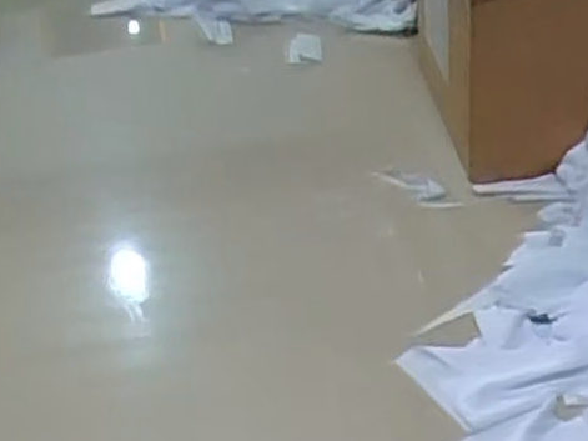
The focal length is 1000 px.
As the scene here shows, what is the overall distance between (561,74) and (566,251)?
0.23 m

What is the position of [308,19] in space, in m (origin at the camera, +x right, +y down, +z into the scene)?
(0.022, -0.308, 1.545)

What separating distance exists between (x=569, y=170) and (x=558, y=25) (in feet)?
0.58

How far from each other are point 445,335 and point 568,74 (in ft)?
1.23

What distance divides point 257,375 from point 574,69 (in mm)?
566

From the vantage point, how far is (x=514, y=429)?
78.4 centimetres

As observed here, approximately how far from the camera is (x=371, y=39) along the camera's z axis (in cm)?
151.6

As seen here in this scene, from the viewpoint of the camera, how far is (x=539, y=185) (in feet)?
3.67

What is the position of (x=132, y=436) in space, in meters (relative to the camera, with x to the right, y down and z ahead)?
(-0.226, 0.303, 1.380)

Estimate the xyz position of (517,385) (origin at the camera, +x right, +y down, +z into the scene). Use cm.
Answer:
(18.2, 13.5, 82.1)

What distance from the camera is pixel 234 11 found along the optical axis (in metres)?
1.54

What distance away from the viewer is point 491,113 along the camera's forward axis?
3.733 feet

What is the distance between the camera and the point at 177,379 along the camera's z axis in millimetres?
1400

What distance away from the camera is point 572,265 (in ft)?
3.12

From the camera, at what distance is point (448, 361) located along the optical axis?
855 millimetres

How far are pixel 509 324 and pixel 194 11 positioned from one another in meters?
0.87

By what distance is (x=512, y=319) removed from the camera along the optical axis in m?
0.90
